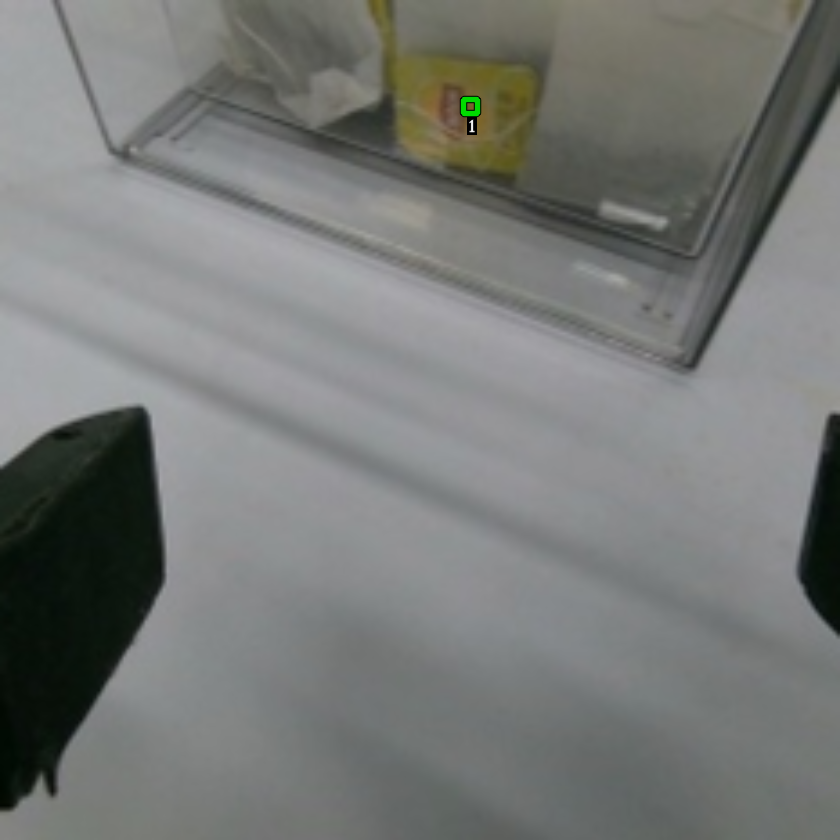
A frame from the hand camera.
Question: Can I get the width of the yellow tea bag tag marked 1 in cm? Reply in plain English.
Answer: Just about 3 centimeters.

